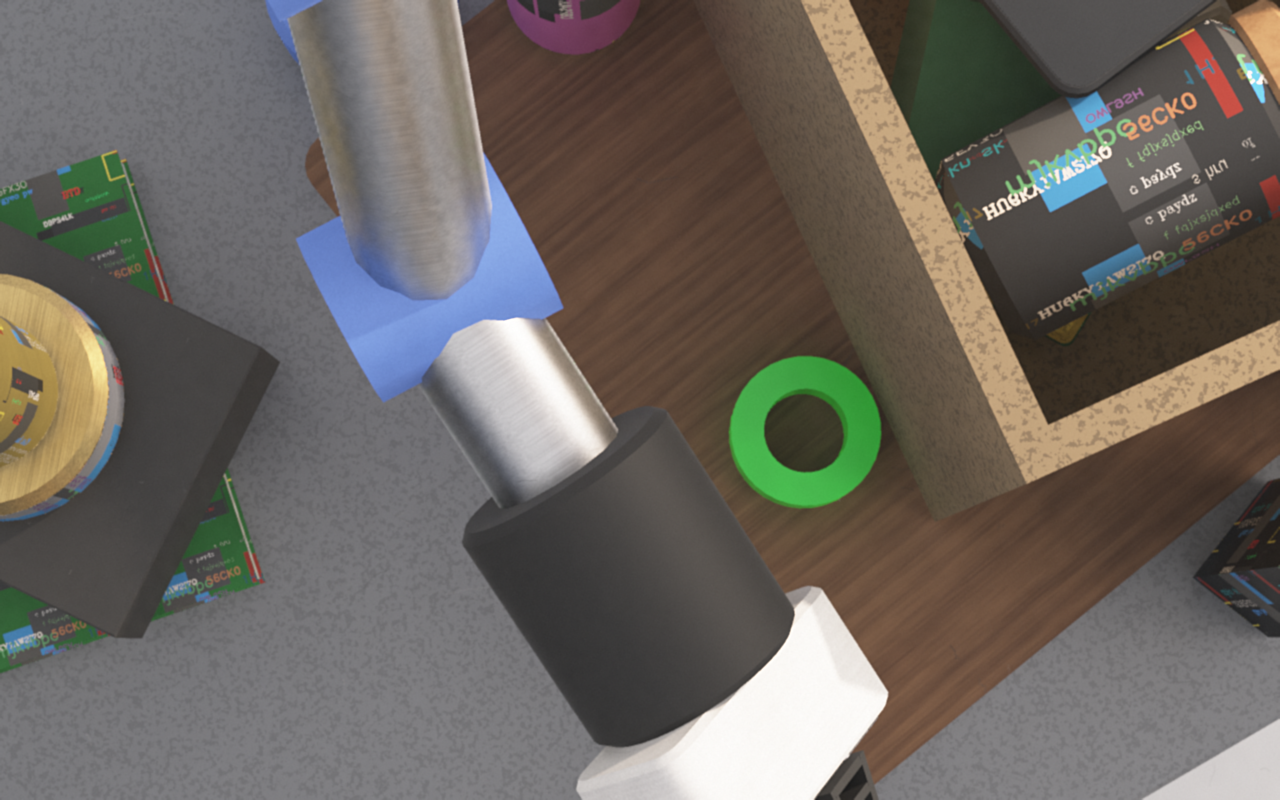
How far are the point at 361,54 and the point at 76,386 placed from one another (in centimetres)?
28.7

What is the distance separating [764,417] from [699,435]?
1.23 inches

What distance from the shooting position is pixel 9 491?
82.9cm

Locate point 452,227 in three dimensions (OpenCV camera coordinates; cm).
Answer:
(-5.1, -4.7, 66.1)

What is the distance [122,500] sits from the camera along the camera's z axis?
863mm

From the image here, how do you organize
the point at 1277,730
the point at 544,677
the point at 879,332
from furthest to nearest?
1. the point at 1277,730
2. the point at 544,677
3. the point at 879,332

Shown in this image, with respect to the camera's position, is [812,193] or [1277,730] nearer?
[812,193]

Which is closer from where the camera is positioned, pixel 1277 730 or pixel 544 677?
pixel 544 677

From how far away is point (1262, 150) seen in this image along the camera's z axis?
75.4 cm

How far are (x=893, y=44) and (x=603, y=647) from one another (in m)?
0.343

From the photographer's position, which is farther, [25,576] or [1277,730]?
[1277,730]

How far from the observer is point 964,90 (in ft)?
2.697

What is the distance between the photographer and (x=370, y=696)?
3.025 feet

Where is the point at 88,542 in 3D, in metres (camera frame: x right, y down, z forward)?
(-0.197, 0.051, 0.862)

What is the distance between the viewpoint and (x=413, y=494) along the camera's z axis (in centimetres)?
93.0

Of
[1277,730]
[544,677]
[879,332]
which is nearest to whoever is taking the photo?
[879,332]

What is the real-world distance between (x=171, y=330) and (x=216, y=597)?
115 mm

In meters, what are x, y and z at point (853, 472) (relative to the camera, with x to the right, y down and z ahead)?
(0.081, 0.027, 0.911)

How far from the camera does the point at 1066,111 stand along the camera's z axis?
2.545 ft

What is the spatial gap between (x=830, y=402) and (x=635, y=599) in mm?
253

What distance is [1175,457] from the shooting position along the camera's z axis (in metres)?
0.931

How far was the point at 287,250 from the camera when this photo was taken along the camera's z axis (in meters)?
0.940

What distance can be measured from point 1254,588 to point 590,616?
0.287 metres
